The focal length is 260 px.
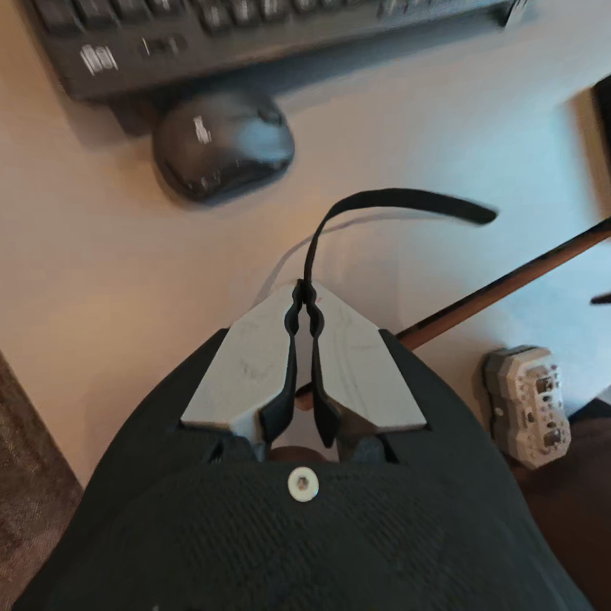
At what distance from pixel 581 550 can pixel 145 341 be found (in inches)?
13.69

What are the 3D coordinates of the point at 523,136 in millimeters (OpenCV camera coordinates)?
(225, -175, 264)

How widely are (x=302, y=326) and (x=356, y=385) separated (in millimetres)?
139

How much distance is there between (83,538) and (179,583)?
22mm

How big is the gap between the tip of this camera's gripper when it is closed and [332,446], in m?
0.151

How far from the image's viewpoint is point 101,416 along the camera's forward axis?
17.7cm

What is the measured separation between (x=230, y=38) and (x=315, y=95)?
0.243ft

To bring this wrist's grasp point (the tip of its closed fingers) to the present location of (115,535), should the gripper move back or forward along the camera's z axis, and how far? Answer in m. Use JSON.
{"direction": "back", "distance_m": 0.109}

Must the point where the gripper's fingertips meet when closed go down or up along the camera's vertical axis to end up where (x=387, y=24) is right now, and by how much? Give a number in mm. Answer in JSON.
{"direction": "up", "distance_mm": 189}

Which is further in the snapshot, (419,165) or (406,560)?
(419,165)

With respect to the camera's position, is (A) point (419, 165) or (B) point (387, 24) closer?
(B) point (387, 24)

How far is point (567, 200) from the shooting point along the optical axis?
0.281 m

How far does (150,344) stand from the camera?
0.605 ft

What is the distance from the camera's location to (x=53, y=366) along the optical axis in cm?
17.0

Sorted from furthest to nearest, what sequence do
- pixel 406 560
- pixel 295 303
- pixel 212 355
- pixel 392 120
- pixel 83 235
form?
pixel 392 120
pixel 83 235
pixel 295 303
pixel 212 355
pixel 406 560

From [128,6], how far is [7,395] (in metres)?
1.097

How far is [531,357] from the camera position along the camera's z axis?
23.0cm

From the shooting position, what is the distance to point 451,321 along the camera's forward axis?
0.819ft

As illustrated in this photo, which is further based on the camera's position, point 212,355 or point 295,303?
point 295,303

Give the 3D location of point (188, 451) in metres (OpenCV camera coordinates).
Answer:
(-0.027, 0.033, 0.059)

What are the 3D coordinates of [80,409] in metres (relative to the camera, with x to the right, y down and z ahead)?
(-0.153, 0.071, 0.174)

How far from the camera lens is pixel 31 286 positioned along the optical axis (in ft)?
0.547

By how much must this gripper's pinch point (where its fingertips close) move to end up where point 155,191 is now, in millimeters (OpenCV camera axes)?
(-107, -67, 31)

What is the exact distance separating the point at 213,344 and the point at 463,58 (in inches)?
13.65

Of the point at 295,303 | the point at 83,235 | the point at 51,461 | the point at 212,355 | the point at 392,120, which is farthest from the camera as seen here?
the point at 51,461

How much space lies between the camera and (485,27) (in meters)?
0.250

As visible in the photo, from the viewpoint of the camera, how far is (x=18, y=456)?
77.3 centimetres
